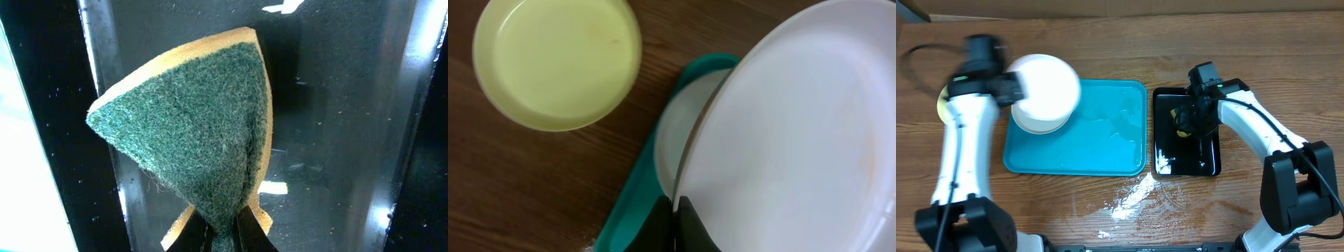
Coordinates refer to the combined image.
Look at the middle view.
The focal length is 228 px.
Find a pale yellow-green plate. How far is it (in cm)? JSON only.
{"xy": [556, 59], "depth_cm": 27.4}
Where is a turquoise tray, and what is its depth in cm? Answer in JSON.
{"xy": [631, 192], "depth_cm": 27.2}
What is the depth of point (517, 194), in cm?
27.1
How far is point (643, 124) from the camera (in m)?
0.274
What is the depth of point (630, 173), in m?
0.273
